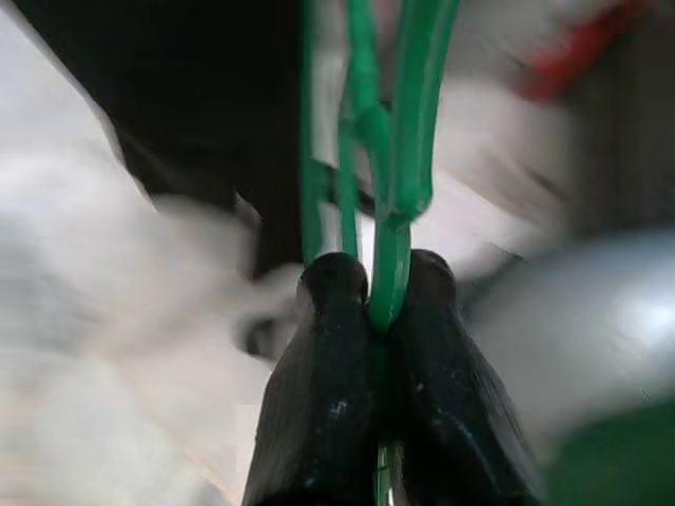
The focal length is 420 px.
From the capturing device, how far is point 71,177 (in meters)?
0.761

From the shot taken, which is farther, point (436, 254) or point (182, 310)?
point (182, 310)

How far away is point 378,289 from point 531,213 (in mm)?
870

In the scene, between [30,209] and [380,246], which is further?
[30,209]

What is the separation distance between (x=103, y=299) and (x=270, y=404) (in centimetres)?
77.8

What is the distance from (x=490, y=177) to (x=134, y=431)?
78.5cm

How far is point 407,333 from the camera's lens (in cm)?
6.6

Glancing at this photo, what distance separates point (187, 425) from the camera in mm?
679

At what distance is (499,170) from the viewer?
0.856 metres

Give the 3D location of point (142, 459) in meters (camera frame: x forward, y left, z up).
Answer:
(0.660, 0.310, -0.322)

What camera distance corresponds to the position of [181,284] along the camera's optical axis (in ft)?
2.491

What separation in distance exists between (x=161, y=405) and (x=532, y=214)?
0.767 m

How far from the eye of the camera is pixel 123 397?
67.7 centimetres

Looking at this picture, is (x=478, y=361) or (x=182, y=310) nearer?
(x=478, y=361)

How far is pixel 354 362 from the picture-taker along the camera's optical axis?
0.206 feet

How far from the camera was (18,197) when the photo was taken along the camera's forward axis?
0.744 metres

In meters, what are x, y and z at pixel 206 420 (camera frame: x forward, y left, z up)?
(0.685, 0.218, -0.269)
